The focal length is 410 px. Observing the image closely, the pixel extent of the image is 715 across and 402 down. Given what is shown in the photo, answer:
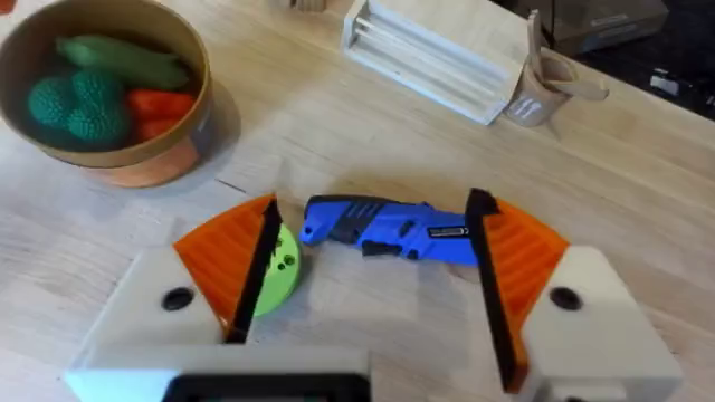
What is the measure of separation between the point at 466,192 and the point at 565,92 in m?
0.140

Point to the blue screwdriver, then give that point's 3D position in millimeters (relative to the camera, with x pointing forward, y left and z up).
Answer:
(390, 228), at (352, -24, -28)

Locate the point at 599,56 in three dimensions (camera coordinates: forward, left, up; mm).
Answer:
(1493, -868, 511)

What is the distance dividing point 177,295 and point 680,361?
0.483 m

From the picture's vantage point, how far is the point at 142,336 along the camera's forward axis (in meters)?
0.105

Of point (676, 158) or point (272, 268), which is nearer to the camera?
point (272, 268)

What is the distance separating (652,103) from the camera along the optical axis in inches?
20.58

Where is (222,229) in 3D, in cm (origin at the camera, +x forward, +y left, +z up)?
(15.3, 5.2, -1.3)

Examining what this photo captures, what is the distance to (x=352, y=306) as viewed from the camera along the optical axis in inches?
14.36

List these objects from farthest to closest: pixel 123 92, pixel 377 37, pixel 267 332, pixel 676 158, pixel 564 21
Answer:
pixel 564 21
pixel 676 158
pixel 377 37
pixel 267 332
pixel 123 92

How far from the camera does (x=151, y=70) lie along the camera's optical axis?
0.345m

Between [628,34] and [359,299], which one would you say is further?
[628,34]

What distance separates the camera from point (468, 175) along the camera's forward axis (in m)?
0.436

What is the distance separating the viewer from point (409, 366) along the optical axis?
355 mm

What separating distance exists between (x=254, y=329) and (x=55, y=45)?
0.909 feet

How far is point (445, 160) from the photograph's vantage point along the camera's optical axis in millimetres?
437

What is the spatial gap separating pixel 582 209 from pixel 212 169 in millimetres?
389

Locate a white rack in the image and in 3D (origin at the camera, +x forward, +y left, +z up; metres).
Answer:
(430, 56), at (0.442, -0.074, 0.151)

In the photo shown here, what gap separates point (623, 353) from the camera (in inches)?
3.97
